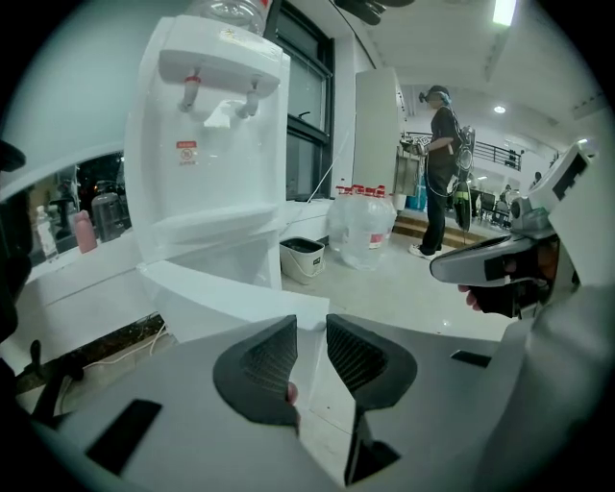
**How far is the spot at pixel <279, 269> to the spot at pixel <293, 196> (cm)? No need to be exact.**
roughly 96 cm

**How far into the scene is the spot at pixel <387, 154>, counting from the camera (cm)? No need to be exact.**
roughly 109 cm

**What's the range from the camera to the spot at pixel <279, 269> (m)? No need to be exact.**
roughly 0.43 m

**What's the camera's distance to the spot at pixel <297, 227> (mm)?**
roughly 915 mm

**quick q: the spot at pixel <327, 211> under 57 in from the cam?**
yes

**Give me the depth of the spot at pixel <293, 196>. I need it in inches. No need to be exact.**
roughly 49 in

